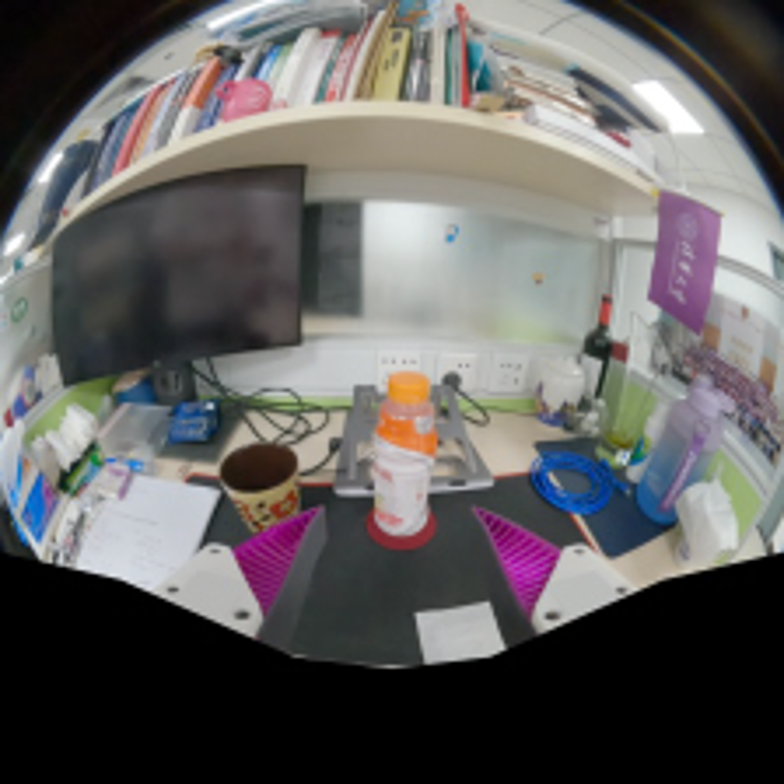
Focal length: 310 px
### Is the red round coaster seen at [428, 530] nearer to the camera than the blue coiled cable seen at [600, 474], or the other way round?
red round coaster

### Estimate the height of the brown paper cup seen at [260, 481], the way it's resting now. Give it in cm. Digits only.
10.5

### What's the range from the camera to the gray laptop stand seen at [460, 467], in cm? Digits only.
44.8

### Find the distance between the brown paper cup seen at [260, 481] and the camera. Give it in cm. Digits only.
34.5

